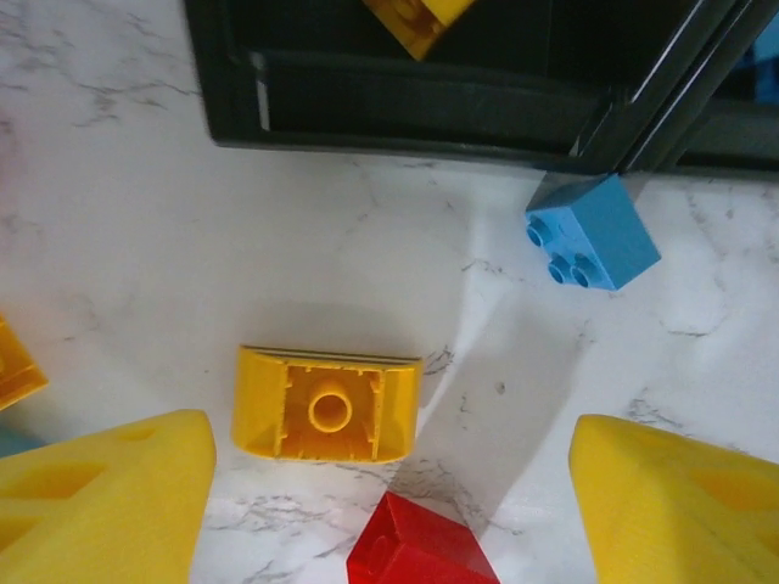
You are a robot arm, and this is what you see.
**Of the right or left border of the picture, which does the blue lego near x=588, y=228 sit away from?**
Left.

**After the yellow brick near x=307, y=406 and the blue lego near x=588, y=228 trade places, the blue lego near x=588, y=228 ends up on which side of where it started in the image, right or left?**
Left.

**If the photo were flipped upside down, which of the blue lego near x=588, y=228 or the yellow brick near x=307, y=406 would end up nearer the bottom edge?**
The blue lego.

